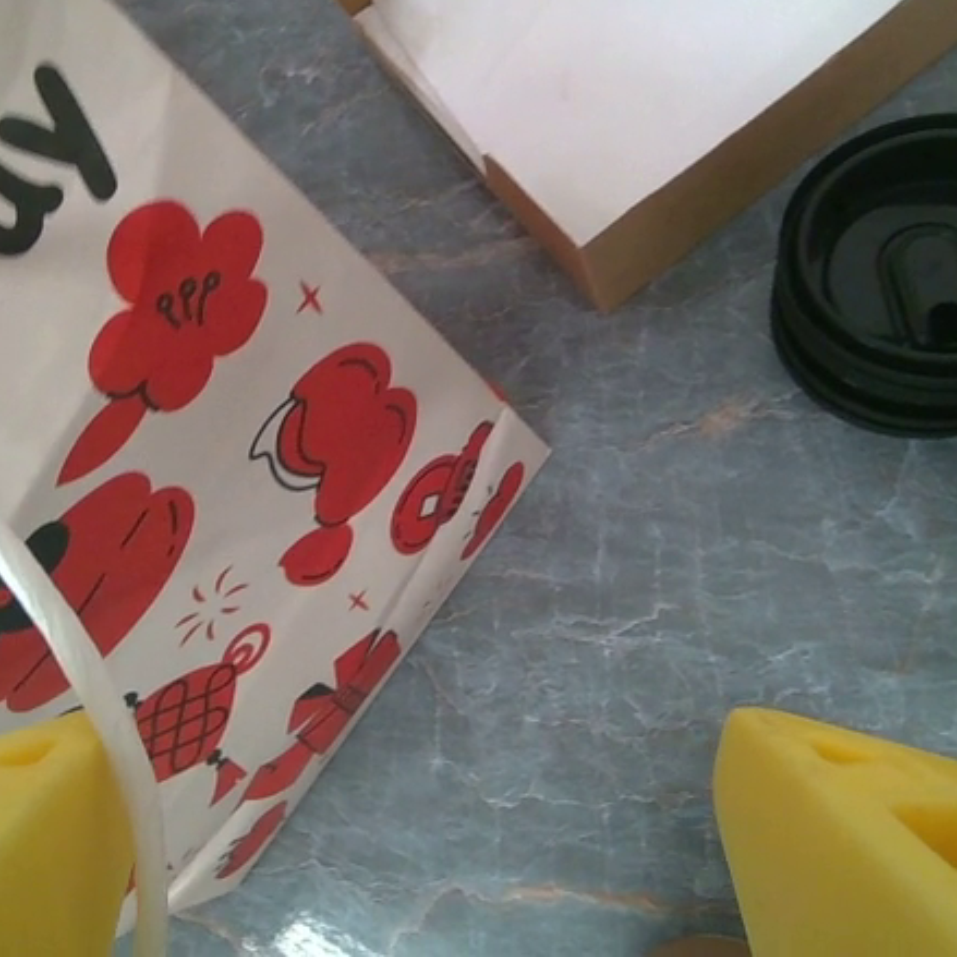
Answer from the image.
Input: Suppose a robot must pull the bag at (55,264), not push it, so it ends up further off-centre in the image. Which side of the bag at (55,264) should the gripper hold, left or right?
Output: Left.
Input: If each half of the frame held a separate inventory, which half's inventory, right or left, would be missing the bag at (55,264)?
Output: Right.
